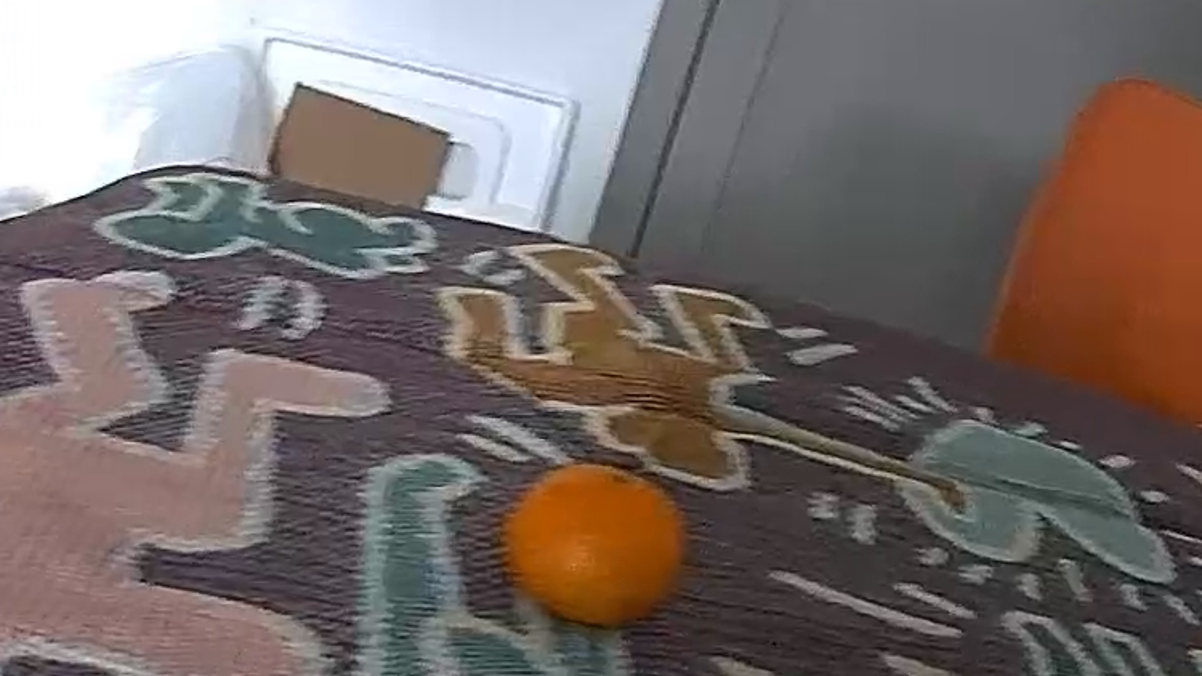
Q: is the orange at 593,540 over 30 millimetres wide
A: Yes.
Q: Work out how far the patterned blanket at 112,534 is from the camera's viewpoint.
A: The depth is 261 millimetres.
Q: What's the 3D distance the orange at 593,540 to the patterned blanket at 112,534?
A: Roughly 117 millimetres.
